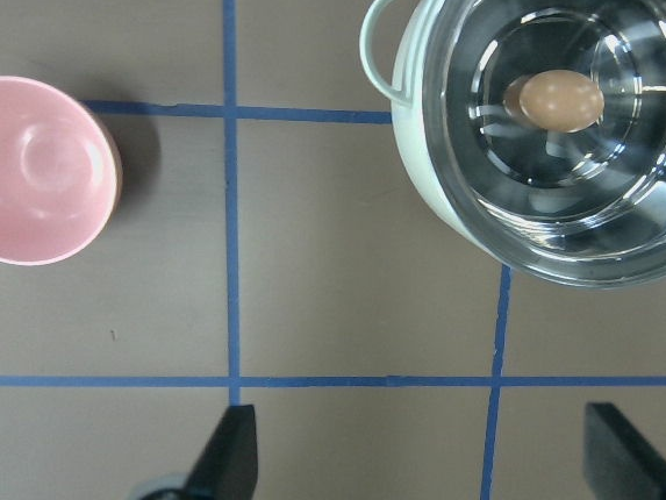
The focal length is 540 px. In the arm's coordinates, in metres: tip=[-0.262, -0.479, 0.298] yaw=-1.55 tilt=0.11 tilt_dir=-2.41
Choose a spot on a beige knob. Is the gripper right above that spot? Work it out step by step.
Beige knob: pixel (559, 99)
Spot straight below the gripper: (365, 226)
Gap right in the image ≈ 0.125 m
Gap up in the image ≈ 0.099 m
Image right, in the arm's axes = (cos(yaw), sin(yaw)) = (cos(-1.55), sin(-1.55)) = (0.021, -1.000)
Image up, in the arm's axes = (-sin(yaw), cos(yaw)) = (1.000, 0.021)
Move = gap right * image right + gap up * image up = 0.125 * (0.021, -1.000) + 0.099 * (1.000, 0.021) = (0.102, -0.123) m
Goal = tip + move = (-0.262, -0.479) + (0.102, -0.123) = (-0.160, -0.602) m
Length of the move = sqrt(0.102^2 + (-0.123)^2) = 0.160 m
Lined up (within 0.02 m)? 0.160 >= 0.02, so no
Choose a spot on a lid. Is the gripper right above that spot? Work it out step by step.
Lid: pixel (616, 202)
Spot straight below the gripper: (365, 226)
Gap right in the image ≈ 0.183 m
Gap up in the image ≈ 0.025 m
Image right, in the arm's axes = (cos(yaw), sin(yaw)) = (cos(-1.55), sin(-1.55)) = (0.021, -1.000)
Image up, in the arm's axes = (-sin(yaw), cos(yaw)) = (1.000, 0.021)
Move = gap right * image right + gap up * image up = 0.183 * (0.021, -1.000) + 0.025 * (1.000, 0.021) = (0.029, -0.182) m
Goal = tip + move = (-0.262, -0.479) + (0.029, -0.182) = (-0.233, -0.661) m
Length of the move = sqrt(0.029^2 + (-0.182)^2) = 0.184 m
Lined up (within 0.02 m)? 0.184 >= 0.02, so no
